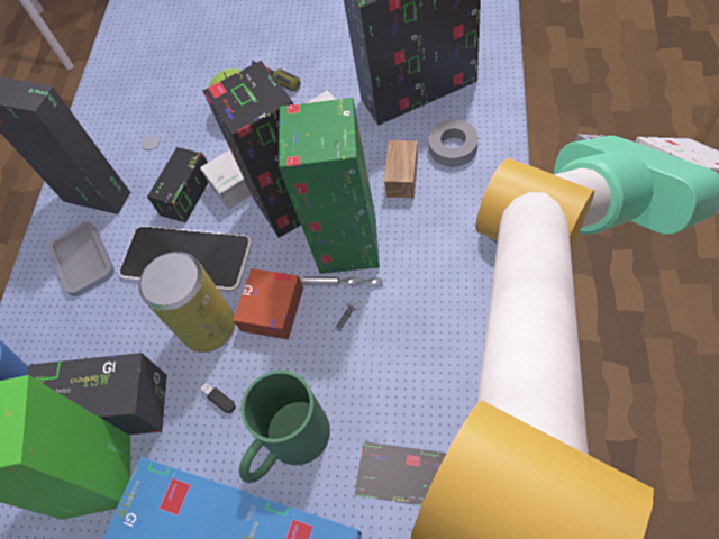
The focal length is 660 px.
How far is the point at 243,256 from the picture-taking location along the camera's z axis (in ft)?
2.61

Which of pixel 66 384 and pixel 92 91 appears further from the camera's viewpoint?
pixel 92 91

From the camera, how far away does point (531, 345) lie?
28.8 centimetres

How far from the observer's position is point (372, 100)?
0.84 m

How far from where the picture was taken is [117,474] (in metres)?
0.66

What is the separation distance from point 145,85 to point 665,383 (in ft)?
4.38

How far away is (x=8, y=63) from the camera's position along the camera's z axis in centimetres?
245.2

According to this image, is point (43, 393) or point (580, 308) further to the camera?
point (580, 308)

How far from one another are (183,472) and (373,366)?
0.727 ft

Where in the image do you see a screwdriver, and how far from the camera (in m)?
(285, 79), 0.910 m

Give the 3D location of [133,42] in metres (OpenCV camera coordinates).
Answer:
(-0.350, -0.352, 1.018)

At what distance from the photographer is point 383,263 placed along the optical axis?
0.78 metres

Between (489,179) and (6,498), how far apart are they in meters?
0.61

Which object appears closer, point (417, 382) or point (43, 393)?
point (43, 393)

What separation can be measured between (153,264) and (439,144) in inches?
14.89

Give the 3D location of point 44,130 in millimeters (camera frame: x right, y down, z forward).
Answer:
(-343, -151, 718)

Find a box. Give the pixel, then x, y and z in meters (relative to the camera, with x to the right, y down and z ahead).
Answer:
[256, 138], at (-0.103, -0.131, 0.661)

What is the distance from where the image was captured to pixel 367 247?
0.73 metres

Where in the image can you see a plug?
(219, 399)

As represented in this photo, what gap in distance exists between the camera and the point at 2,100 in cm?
70.1
